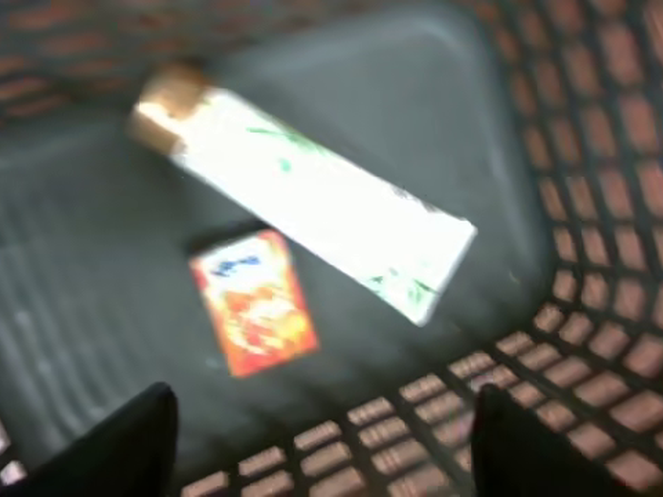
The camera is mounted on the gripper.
Prompt: What is the distance between the camera and the gold cap located at (170, 108) (millimetres)?
Response: 222 mm.

Prompt: What is the distance between the camera and the surface at (488, 308) (millimetres)?
Response: 315 mm.

Prompt: What is the distance between the camera and the surface at (253, 312) (millimetres)?
Response: 259 mm.

Prompt: What is the distance between the camera and the small orange packet located at (254, 300) (millimetres)?
Response: 259 mm.

Prompt: What is the distance between the camera and the surface at (503, 242) (millimetres)?
Response: 320 mm.

